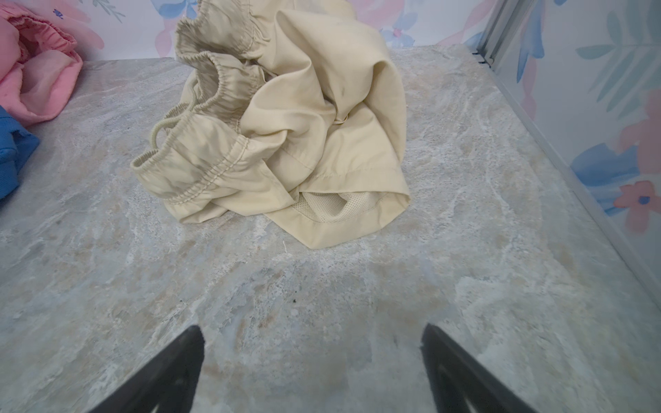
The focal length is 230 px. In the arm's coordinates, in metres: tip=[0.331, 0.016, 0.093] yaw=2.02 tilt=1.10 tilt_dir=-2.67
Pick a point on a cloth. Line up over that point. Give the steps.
Cloth: pixel (285, 124)
Going straight down, the gripper lands at: (317, 358)
Gap right in the image ≈ -0.022 m
Gap up in the image ≈ 0.144 m
Image right, in the arm's axes = (cos(yaw), sin(yaw)) = (cos(2.02), sin(2.02)) = (-0.434, 0.901)
Image up, in the arm's axes = (-sin(yaw), cos(yaw)) = (-0.901, -0.434)
Move = gap right · image right + gap up · image up = -0.022 · (-0.434, 0.901) + 0.144 · (-0.901, -0.434) = (-0.120, -0.082) m
Goal = tip + move = (0.331, 0.016) + (-0.120, -0.082) = (0.211, -0.066) m
Length of the move = √((-0.120)² + (-0.082)²) = 0.145 m
Lined up before the move (within 0.02 m)? 0.145 ≥ 0.02, so no
